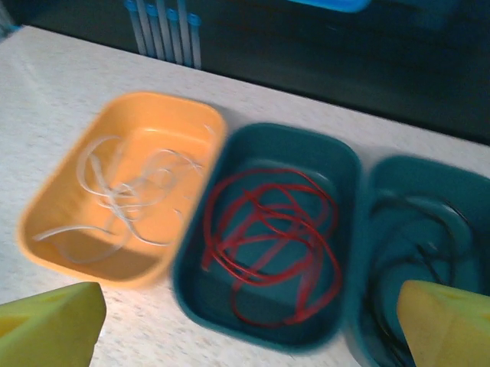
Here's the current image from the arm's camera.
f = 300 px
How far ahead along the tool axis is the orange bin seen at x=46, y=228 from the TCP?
The orange bin seen at x=46, y=228: 19.8 cm.
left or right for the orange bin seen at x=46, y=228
My answer: left.
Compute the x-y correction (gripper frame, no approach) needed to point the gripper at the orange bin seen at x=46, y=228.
Move 21.8 cm to the left and 11.1 cm down.
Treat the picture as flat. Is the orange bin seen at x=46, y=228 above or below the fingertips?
The orange bin seen at x=46, y=228 appears above the fingertips in the picture.
